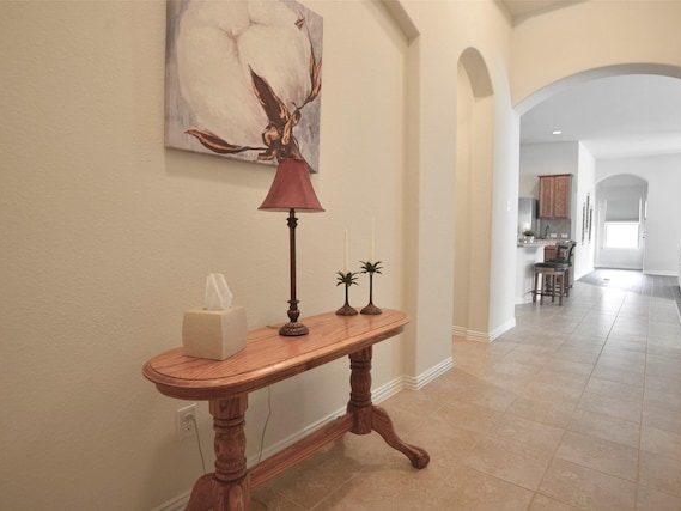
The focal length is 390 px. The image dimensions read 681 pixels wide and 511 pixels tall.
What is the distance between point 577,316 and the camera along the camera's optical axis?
511 cm

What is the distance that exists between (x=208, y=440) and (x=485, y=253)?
3.06 metres

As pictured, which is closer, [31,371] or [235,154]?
[31,371]

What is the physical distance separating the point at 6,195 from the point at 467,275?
3.68 meters

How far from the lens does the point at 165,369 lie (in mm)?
1124

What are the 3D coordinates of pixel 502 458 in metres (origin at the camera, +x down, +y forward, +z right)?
(1.00, 1.92, 0.80)

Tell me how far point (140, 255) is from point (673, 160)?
1232cm

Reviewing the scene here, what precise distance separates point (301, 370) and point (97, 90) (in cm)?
111

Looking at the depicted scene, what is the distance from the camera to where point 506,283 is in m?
4.32

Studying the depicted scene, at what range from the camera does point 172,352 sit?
4.22 ft

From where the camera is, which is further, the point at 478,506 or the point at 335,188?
the point at 335,188

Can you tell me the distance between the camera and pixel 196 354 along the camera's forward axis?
122 centimetres

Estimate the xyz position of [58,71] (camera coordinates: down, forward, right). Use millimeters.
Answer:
(-550, 1168, -843)

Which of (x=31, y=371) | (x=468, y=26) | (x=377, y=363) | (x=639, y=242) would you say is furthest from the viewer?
(x=639, y=242)

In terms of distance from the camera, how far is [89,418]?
1.27 meters

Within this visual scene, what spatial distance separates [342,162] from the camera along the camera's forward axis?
7.27ft

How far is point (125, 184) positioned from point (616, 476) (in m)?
2.40

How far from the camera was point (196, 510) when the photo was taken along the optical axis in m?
1.33

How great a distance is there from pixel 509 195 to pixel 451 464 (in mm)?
3145

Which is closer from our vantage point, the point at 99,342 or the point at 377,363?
the point at 99,342

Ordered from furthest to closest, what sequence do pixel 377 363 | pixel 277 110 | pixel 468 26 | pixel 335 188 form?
1. pixel 468 26
2. pixel 377 363
3. pixel 335 188
4. pixel 277 110

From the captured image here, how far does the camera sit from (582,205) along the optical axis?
28.7ft

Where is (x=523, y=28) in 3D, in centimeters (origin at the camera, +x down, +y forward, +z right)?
(-231, 396, 186)
